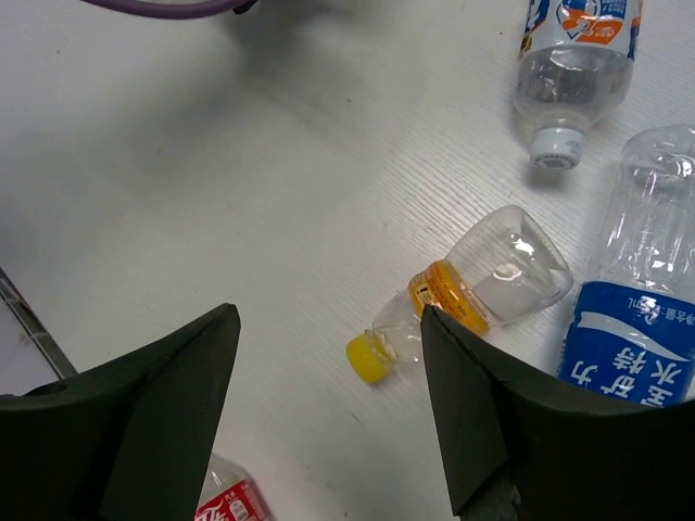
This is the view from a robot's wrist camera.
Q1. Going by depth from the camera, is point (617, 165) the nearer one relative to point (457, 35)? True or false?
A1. true

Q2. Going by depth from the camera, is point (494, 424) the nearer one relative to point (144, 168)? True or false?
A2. true

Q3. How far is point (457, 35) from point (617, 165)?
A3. around 15.8 centimetres

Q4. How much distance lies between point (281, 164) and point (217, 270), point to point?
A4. around 10.6 centimetres

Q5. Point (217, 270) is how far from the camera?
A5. around 36.3 centimetres

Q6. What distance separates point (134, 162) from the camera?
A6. around 40.9 centimetres

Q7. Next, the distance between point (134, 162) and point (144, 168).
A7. around 1.6 centimetres

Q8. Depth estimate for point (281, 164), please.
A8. around 36.1 centimetres

